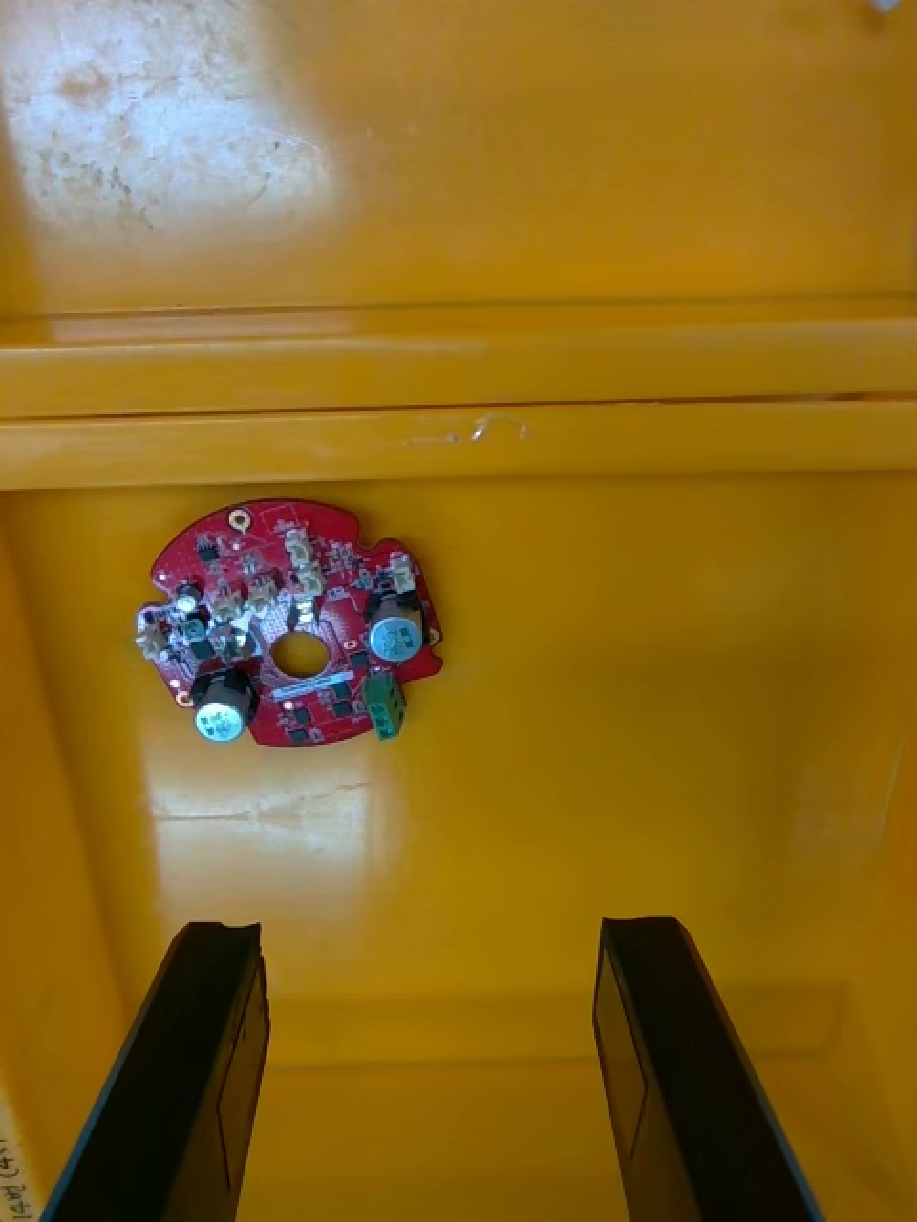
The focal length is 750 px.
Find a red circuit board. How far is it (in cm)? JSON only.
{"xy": [239, 554], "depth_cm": 22.4}
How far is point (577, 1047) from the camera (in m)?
0.317
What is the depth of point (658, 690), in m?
0.255
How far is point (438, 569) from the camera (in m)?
0.239
